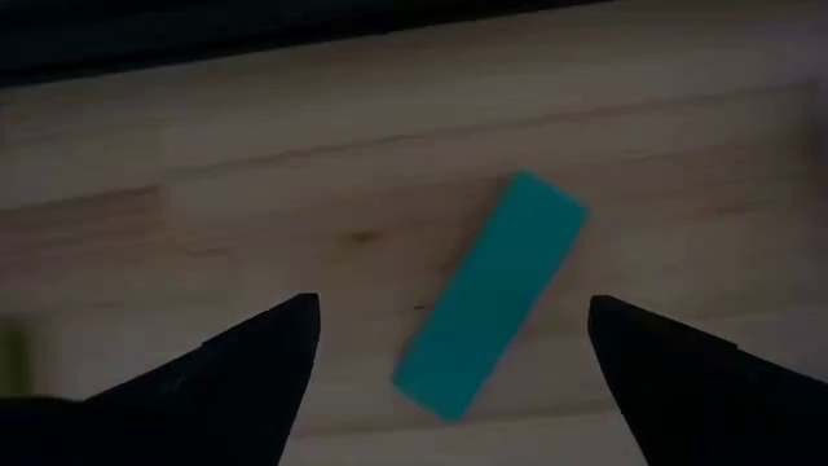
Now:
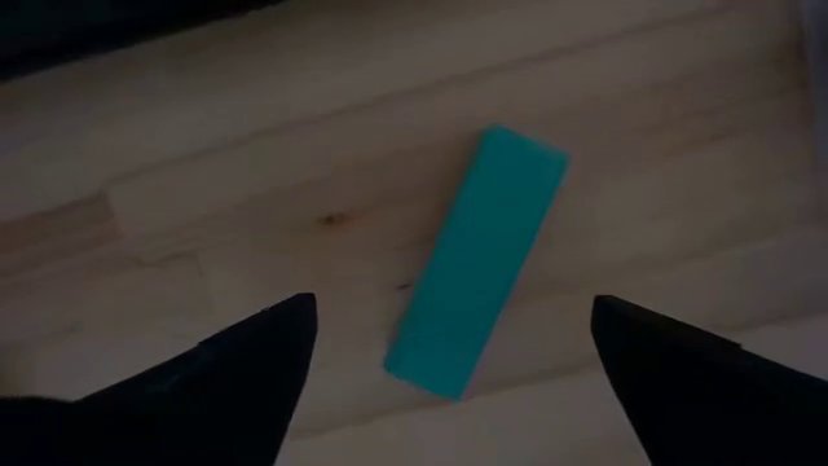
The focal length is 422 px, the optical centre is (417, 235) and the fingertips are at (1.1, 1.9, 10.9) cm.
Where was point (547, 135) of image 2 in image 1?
[572, 185]
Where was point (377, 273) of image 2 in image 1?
[396, 292]
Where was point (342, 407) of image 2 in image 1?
[345, 415]
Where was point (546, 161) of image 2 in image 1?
[569, 208]
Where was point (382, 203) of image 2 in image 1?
[409, 229]
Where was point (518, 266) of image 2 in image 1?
[532, 300]
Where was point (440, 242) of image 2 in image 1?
[460, 269]
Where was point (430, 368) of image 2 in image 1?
[436, 385]
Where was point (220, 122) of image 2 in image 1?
[279, 135]
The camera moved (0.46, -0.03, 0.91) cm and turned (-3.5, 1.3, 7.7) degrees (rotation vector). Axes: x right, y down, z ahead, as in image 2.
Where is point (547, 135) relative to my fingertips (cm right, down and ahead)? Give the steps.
Match in image 1: (572, 185)
Lens distortion: small
Corrected for the turn = (572, 185) rotated by (3.5, -1.3, -7.7) degrees = (553, 139)
Parallax in x = 553 − 547 = 6 px, too small to triangulate
Estimated depth ≈ 12.7 cm
Right of the camera = (x − centre x) × depth / focal length = (547 − 417) × 12.7 / 422 = 3.9 cm
Down from the camera = (y − centre y) × depth / focal length = (135 − 235) × 12.7 / 422 = -3.0 cm
Offset = (right, down, depth) − fingertips = (3.9, -3.0, 12.7) − (1.1, 1.9, 10.9) = (2.8, -4.9, 1.8) cm
Between the fingers? no
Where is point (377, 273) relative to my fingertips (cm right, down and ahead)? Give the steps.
Match in image 1: (396, 292)
Lens distortion: small
Corrected for the turn = (396, 292) rotated by (3.5, -1.3, -7.7) degrees = (393, 269)
Parallax in x = 393 − 377 = 16 px
Pixels from centre = 393 − 417 = -24 px
Depth = (focal length × move right − pixels from centre × move ahead) / parallax = (422 × 0.46 − (-24) × 0.91) / 16 = (194.12 − (-21.84)) / 16 = 215.96 / 16 = 13.5 cm
Right of the camera = (x − centre x) × depth / focal length = (377 − 417) × 13.5 / 422 = -1.3 cm
Down from the camera = (y − centre y) × depth / focal length = (273 − 235) × 13.5 / 422 = 1.2 cm
Offset = (right, down, depth) − fingertips = (-1.3, 1.2, 13.5) − (1.1, 1.9, 10.9) = (-2.4, -0.7, 2.6) cm
Between the fingers? no
